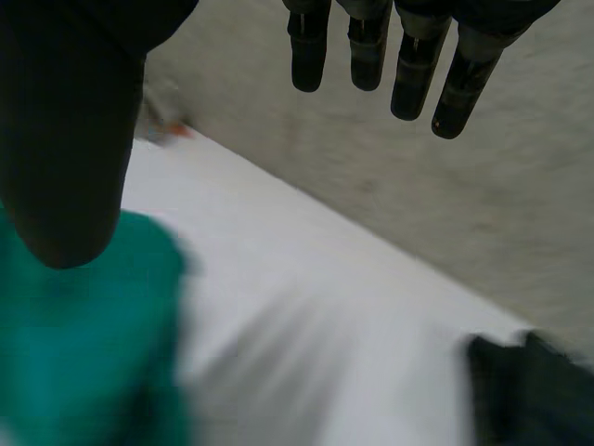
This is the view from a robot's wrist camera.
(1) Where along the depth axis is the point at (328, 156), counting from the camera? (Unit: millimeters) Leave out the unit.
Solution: 683
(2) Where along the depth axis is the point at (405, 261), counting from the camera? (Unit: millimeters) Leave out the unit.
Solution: 627
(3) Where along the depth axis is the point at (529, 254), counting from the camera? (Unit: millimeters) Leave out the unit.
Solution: 590
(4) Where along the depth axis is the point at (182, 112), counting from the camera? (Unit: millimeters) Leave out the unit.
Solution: 784
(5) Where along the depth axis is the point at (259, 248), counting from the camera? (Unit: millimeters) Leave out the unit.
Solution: 454
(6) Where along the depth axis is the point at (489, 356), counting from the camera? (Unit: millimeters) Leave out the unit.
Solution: 378
